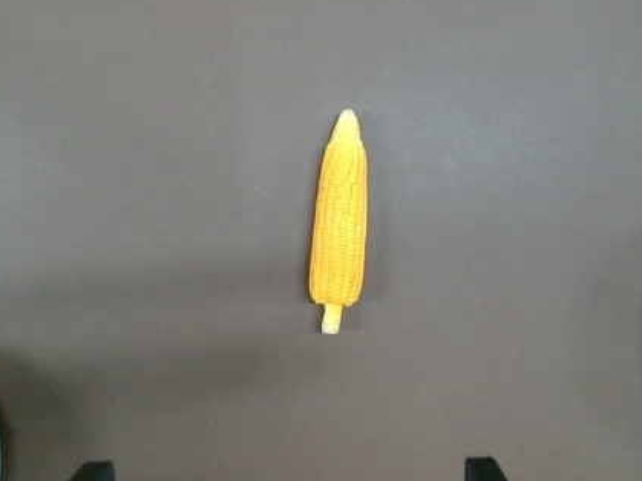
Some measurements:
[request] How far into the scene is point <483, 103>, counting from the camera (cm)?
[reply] The camera is 56.5 cm from point <483, 103>.
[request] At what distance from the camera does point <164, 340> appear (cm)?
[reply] Close to 59.0 cm.
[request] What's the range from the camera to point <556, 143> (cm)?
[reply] The camera is 56.7 cm from point <556, 143>.
